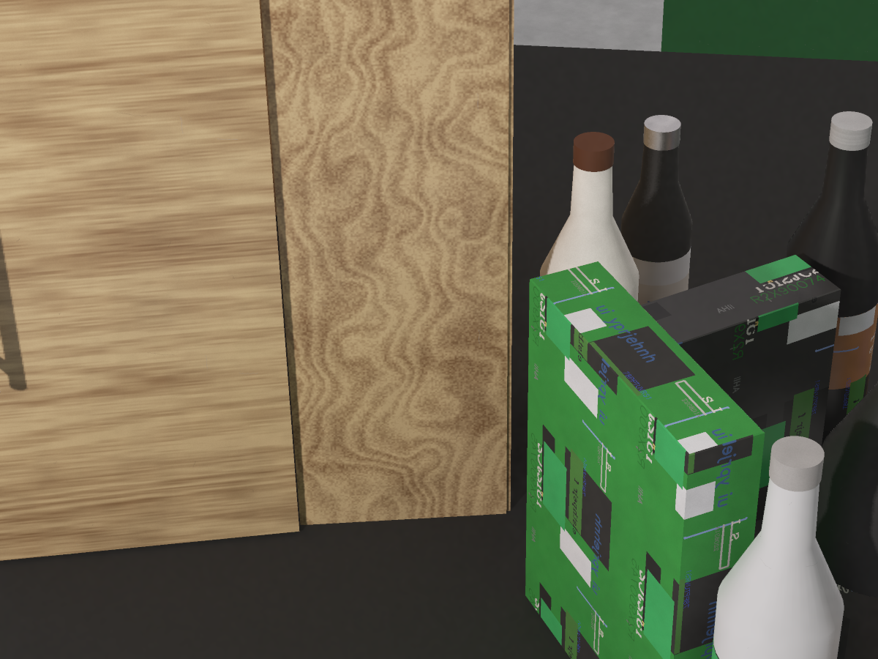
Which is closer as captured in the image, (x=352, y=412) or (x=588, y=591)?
(x=588, y=591)

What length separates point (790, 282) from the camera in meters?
1.410

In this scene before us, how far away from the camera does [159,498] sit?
1.453m

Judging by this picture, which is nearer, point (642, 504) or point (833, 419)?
point (642, 504)

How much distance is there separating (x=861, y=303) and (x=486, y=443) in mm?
309

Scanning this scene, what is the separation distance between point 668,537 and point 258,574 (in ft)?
1.337

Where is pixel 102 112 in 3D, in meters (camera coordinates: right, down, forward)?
(-0.225, -0.145, 1.263)

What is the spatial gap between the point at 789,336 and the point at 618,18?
2.948 meters

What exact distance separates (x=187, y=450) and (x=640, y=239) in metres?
0.427

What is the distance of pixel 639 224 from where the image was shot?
5.205ft

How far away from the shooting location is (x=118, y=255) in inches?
52.22

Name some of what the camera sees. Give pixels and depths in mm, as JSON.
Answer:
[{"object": "box", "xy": [628, 476], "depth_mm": 1195}]

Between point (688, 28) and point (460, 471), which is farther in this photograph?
point (688, 28)

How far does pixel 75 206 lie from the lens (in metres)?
1.300

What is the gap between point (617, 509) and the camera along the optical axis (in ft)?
4.017

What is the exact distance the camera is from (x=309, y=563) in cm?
146.2

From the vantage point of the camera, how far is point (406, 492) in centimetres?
148.8

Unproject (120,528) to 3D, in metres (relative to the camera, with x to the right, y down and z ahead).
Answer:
(-0.247, 0.154, 1.464)
